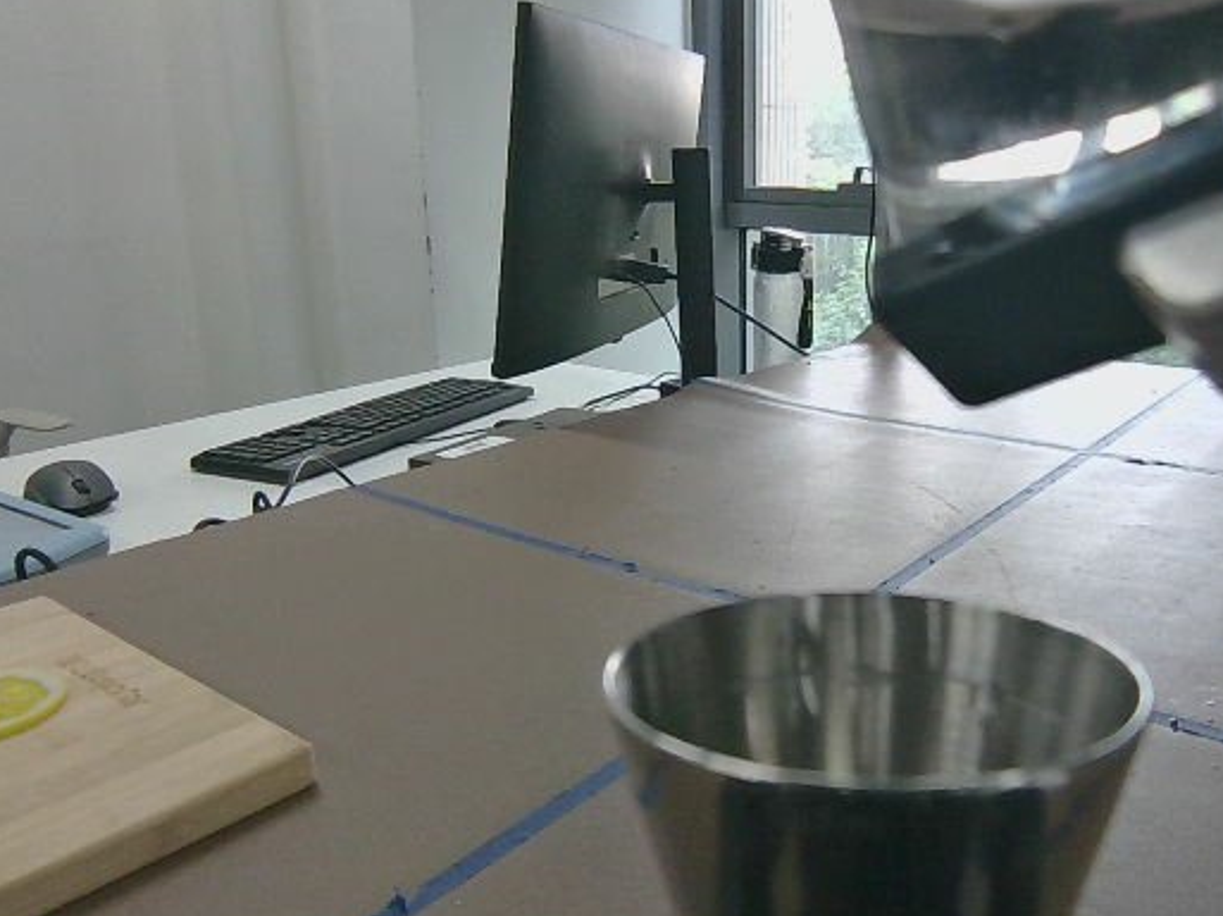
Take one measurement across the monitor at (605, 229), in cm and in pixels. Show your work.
Real span ≈ 30.9 cm
Endpoints: (597, 346), (619, 32)
Apparent span = √((619 - 597)² + (346 - 32)²) = 315 px
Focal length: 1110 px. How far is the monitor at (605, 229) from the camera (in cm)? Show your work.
Depth = focal length · real span / apparent span = 1110 · 30.9 / 315 = 108.9 cm
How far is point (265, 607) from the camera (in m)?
0.588
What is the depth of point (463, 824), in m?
0.404
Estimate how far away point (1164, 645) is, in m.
0.550
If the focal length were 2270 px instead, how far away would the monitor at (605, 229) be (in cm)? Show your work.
Depth = focal length · real span / apparent span = 2270 · 30.9 / 315 = 222.7 cm
